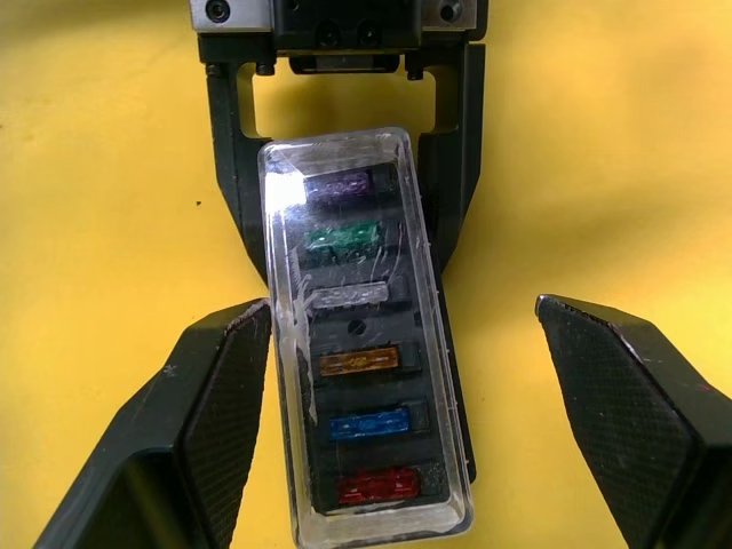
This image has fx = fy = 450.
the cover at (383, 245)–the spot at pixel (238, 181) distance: 4.8 cm.
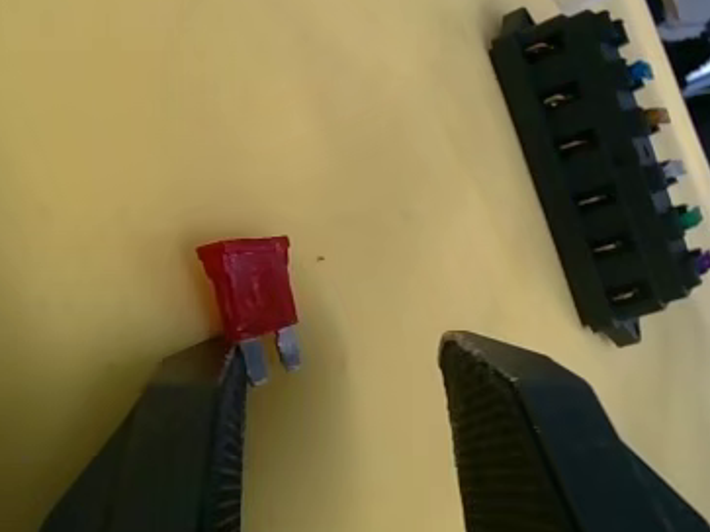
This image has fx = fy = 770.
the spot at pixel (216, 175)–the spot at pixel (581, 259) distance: 15.5 cm.
